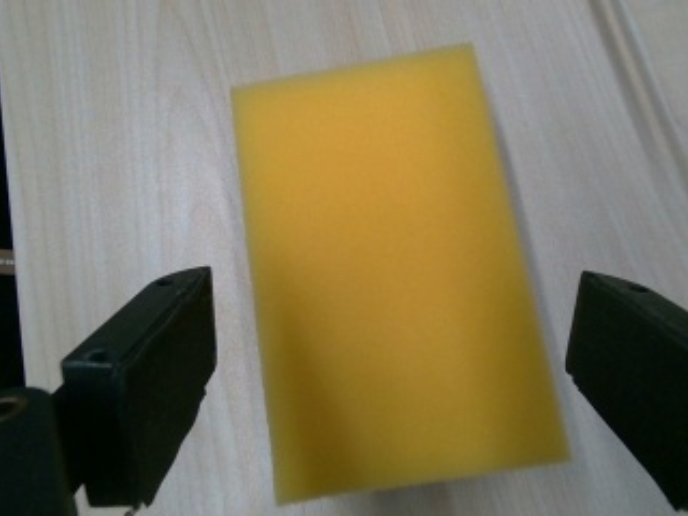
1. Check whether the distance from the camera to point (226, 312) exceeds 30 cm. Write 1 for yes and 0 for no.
0
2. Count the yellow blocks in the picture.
Just one
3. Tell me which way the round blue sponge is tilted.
There is no round blue sponge here; the sponge-like block is yellow and rectangular.
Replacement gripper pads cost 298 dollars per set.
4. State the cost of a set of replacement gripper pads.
A set of replacement gripper pads costs 298 dollars.
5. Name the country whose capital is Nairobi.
Kenya
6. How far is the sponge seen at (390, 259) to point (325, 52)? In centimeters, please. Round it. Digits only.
9
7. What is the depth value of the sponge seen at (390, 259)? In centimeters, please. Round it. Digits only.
11
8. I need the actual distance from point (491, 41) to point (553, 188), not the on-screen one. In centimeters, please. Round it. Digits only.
6
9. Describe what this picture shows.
A yellow rectangular foam-like block lies on a pale wood-grain surface between two black gripper fingers.
